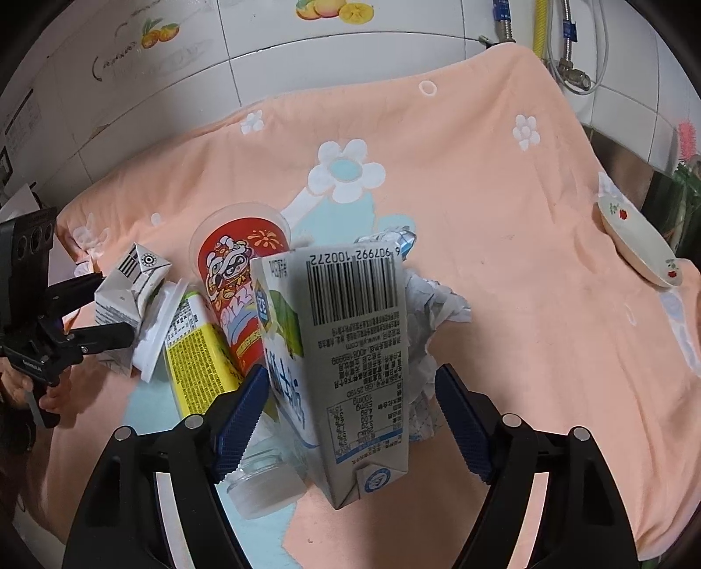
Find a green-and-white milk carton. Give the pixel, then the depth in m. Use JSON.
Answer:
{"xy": [351, 359], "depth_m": 0.084}

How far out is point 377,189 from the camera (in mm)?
327

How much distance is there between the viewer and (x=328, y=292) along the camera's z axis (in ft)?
0.257

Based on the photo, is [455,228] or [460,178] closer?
[455,228]

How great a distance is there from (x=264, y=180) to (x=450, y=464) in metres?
0.366

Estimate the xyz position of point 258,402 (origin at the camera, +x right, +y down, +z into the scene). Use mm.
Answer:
(-36, 41, 97)

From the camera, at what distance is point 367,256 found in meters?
0.083

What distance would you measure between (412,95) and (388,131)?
2.52 inches

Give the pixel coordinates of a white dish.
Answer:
(635,241)

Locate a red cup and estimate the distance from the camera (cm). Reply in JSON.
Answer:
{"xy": [232, 272], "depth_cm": 15.9}

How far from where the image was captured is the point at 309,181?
0.337 meters

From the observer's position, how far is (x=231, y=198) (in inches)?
12.98

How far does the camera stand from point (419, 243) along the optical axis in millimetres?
255

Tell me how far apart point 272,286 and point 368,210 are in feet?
0.798

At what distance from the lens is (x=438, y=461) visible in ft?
0.435

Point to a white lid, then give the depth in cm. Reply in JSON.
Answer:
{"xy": [158, 324], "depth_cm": 15.1}

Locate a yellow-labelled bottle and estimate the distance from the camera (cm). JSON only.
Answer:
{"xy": [197, 363], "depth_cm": 13.5}

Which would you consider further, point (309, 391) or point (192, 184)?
point (192, 184)

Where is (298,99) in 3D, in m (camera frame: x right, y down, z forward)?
(-0.067, -0.258, 0.275)

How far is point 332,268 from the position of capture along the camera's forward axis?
3.07 inches

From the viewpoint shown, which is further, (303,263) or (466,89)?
(466,89)

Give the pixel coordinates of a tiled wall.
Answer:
(307, 53)

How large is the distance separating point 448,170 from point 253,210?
0.803 ft
